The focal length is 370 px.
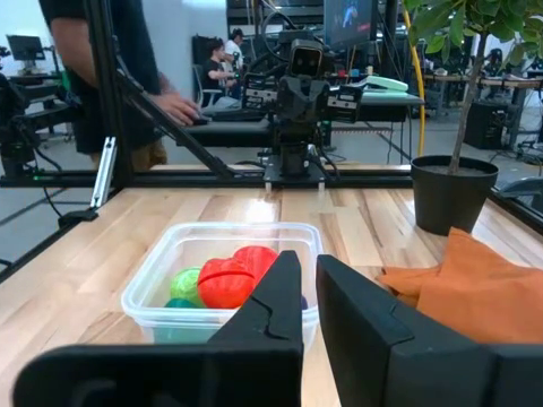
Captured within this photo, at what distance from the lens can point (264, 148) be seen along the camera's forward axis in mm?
1100

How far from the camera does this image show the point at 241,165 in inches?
35.76

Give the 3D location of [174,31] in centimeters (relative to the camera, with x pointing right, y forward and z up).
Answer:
(-119.6, 453.0, 213.0)

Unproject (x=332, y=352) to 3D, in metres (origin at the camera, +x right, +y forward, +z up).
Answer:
(0.014, 0.086, -0.035)

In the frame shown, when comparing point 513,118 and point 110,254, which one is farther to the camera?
point 513,118

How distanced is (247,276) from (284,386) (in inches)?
11.81

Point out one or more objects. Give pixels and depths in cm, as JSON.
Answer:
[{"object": "box", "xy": [163, 266], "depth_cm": 36.6}]

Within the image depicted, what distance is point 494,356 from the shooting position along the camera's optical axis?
0.04 m

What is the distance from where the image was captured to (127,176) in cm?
77.6

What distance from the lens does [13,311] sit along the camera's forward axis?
38.6 centimetres

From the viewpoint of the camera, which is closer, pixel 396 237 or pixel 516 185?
pixel 396 237

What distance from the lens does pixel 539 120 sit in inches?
152.58

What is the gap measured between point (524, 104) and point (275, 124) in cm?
414.3

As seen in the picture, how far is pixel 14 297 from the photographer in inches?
16.14

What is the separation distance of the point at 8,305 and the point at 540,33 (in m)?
0.68

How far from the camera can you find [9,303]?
0.40 m

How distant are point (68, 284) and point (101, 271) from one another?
39 mm

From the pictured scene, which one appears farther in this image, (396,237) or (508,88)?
(508,88)
